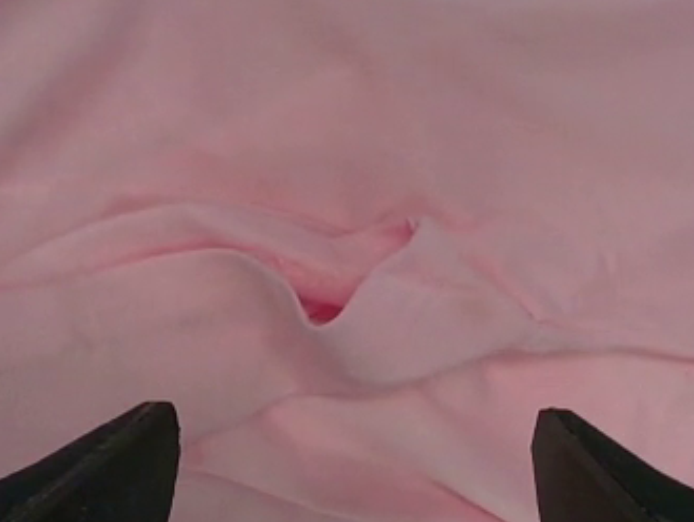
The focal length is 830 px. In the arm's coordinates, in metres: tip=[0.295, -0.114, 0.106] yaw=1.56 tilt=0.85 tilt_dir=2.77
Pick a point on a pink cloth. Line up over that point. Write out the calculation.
Pink cloth: at (394, 129)
Spot straight below the gripper: (261, 367)
Error right in the image ≈ 0.040 m
Error up in the image ≈ 0.064 m
Image right, in the arm's axes = (cos(yaw), sin(yaw)) = (cos(1.56), sin(1.56)) = (0.011, 1.000)
Image up, in the arm's axes = (-sin(yaw), cos(yaw)) = (-1.000, 0.011)
Move = error right × image right + error up × image up = 0.040 × (0.011, 1.000) + 0.064 × (-1.000, 0.011) = (-0.064, 0.041) m
New position = tip + move = (0.295, -0.114) + (-0.064, 0.041) = (0.231, -0.073) m
Length of the move = √((-0.064)² + 0.041²) = 0.076 m
Lined up to begin with (within 0.02 m)? 0.076 ≥ 0.02, so no
